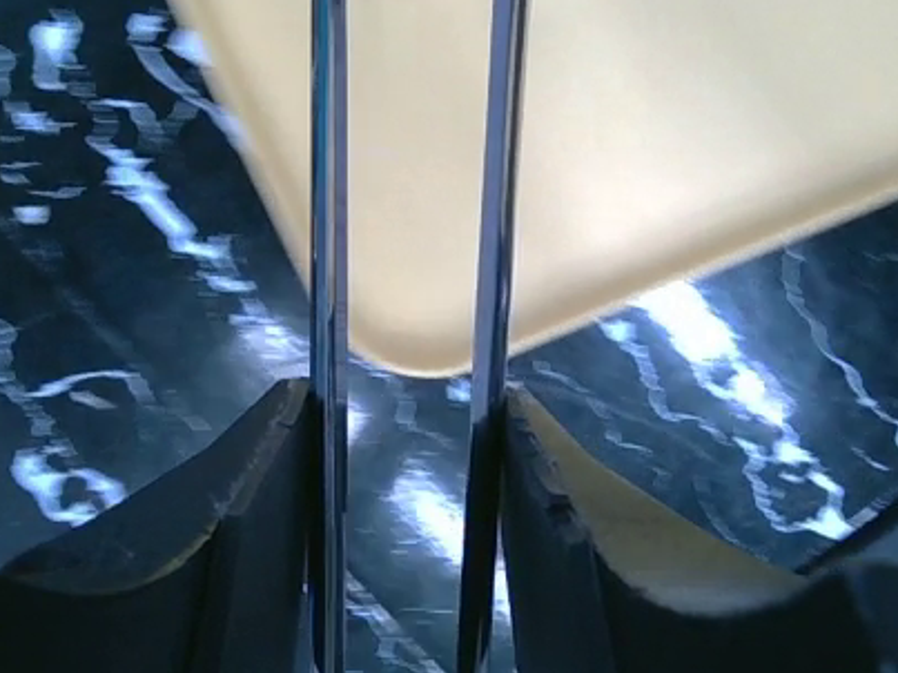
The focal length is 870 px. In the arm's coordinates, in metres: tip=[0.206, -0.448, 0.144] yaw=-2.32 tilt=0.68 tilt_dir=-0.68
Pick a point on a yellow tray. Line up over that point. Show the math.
Yellow tray: at (789, 5)
Spot straight below the gripper: (432, 286)
Error right in the picture: about 0.101 m
Error up in the picture: about 0.085 m
Picture right, in the arm's axes = (cos(yaw), sin(yaw)) = (cos(-2.32), sin(-2.32)) = (-0.681, -0.732)
Picture up, in the arm's axes = (-sin(yaw), cos(yaw)) = (0.732, -0.681)
Move = error right * picture right + error up * picture up = 0.101 * (-0.681, -0.732) + 0.085 * (0.732, -0.681) = (-0.007, -0.132) m
New position = tip + move = (0.206, -0.448) + (-0.007, -0.132) = (0.199, -0.580) m
Length of the move = sqrt((-0.007)^2 + (-0.132)^2) = 0.132 m
Lined up to begin with (within 0.02 m)? 0.132 >= 0.02, so no
